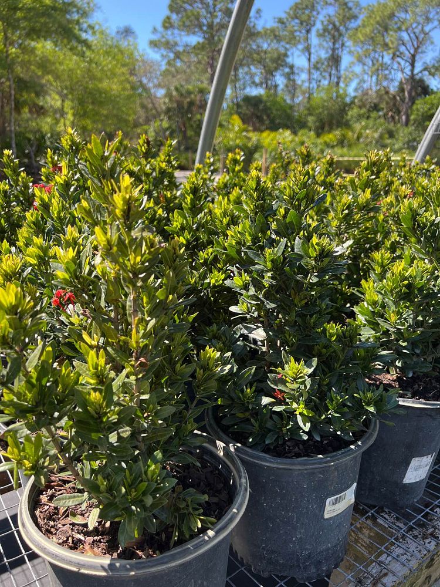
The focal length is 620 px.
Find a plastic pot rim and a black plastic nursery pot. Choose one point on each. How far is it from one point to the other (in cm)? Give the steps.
Plastic pot rim: at (139, 564), depth ~ 73.0 cm
Black plastic nursery pot: at (295, 509), depth ~ 95.1 cm
Offset in the image plane ~ 21.0 cm
Depth offset = 95.1 - 73.0 = 22.1 cm
Distance = sqrt(offset in the image plane**2 + depth offset**2) = sqrt(21.0**2 + 22.1**2) = 30.5 cm
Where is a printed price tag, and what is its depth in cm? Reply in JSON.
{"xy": [339, 502], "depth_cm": 96.9}
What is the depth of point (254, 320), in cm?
104.4
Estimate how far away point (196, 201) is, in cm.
128.3
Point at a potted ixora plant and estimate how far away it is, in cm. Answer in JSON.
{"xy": [294, 384], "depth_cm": 91.5}
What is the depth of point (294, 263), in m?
0.965
